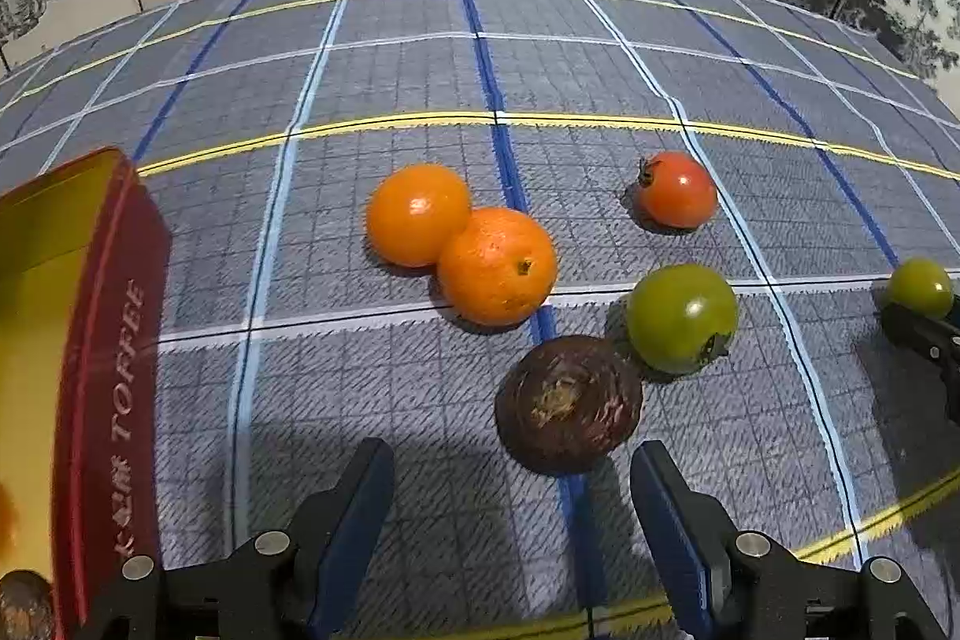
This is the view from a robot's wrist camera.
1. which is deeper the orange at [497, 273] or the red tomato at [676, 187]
red tomato
